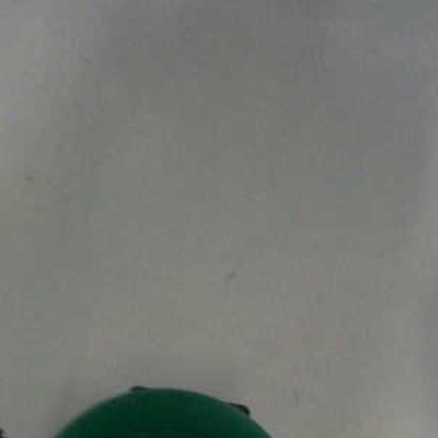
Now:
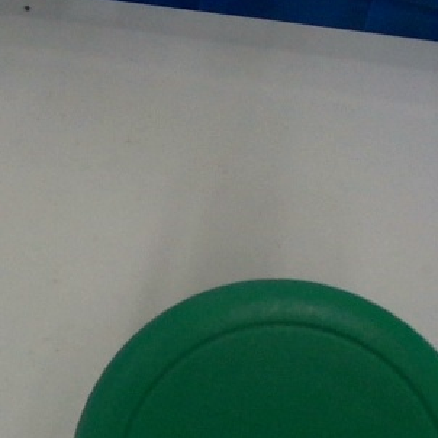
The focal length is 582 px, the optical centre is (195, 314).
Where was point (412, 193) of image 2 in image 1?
out of view
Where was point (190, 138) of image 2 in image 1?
[160, 147]
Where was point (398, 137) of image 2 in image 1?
out of view
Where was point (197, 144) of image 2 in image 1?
[175, 165]
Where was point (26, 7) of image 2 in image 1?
out of view
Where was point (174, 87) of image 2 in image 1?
out of view
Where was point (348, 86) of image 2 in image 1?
out of view
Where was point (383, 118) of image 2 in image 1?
out of view
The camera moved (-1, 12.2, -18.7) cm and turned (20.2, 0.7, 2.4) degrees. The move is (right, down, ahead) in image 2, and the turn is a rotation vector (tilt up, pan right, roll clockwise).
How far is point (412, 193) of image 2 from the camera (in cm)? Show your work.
Match in image 1: out of view, so can't triangulate
Estimated depth ~ 34.0 cm
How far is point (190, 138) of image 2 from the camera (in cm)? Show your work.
Match in image 1: (160, 147)
Lens distortion: small
Without the rotation = (160, 147) rotated by (-20.2, -0.7, -2.4) degrees = (152, 358)
Disparity in y = 358 - 138 = 220 px
Pixels from centre = 358 - 314 = 44 px
Depth = (focal length * move down - pixels from centre * move ahead) / disparity = (582 * 12.2 - 44 * (-18.7)) / 220 = (7100.4 - (-822.8)) / 220 = 7923.2 / 220 = 36.0 cm
